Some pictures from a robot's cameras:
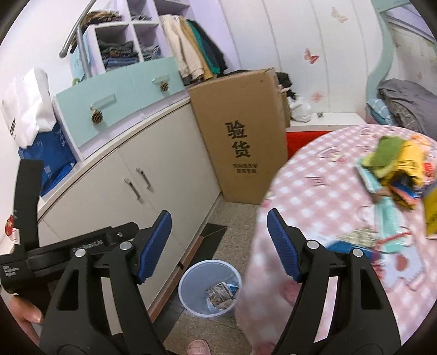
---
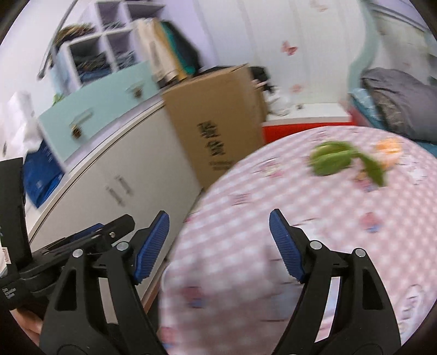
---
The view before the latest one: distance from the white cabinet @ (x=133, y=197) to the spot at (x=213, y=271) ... 45.7 cm
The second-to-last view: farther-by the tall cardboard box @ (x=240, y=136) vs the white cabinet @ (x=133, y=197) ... 28.3 cm
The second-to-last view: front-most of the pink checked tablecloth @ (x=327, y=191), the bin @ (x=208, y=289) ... The pink checked tablecloth
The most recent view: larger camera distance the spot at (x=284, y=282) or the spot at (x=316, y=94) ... The spot at (x=316, y=94)
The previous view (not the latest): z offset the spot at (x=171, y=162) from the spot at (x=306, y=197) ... 60.1 cm
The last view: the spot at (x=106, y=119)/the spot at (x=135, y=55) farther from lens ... The spot at (x=135, y=55)
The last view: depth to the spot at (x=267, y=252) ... 16.8 cm
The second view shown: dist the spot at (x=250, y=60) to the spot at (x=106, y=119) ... 113.9 cm
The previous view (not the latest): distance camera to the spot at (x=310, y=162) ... 24.2 cm
